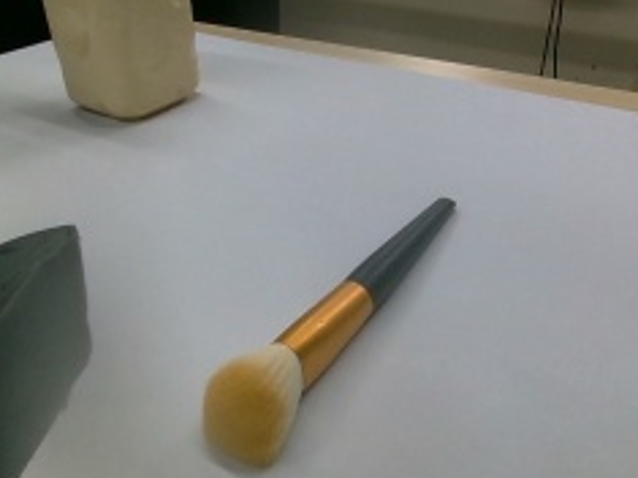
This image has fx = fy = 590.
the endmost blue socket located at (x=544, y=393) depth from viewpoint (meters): Not found
less depth (the surface at (x=354, y=1) vs the surface at (x=1, y=88)): surface at (x=1, y=88)
